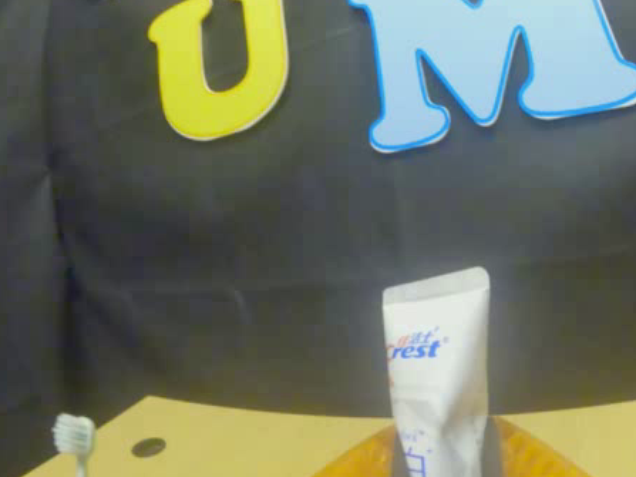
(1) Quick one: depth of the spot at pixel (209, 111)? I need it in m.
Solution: 0.737 metres
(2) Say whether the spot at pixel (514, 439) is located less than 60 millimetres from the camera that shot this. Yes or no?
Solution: No
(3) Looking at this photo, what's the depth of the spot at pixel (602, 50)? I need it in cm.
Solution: 42.5 centimetres
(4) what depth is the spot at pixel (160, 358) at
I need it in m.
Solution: 0.855 metres
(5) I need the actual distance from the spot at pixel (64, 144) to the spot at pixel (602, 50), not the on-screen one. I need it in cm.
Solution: 106.1 centimetres
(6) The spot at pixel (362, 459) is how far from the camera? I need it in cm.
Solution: 11.9 centimetres
